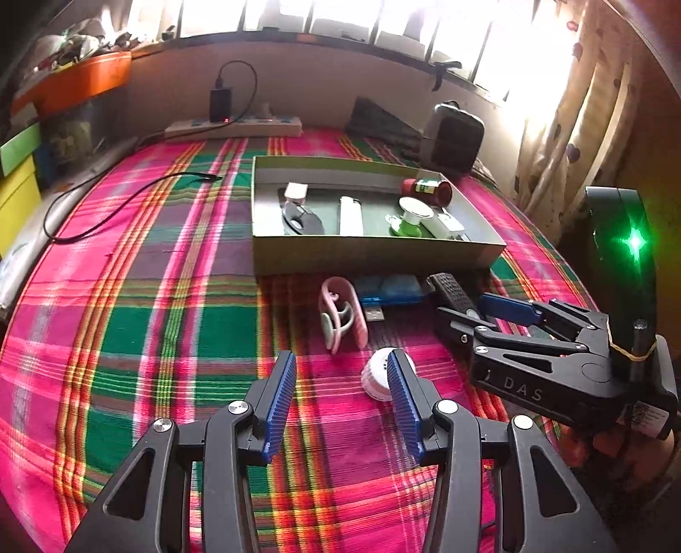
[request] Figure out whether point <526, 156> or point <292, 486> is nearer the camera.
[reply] point <292, 486>
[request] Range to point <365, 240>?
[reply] 7 inches
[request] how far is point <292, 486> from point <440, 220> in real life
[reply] 10 inches
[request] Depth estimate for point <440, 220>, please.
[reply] 10 inches
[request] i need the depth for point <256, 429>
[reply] 3 inches
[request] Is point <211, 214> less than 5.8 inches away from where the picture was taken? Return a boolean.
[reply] false
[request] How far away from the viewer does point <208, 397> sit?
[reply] 5 inches
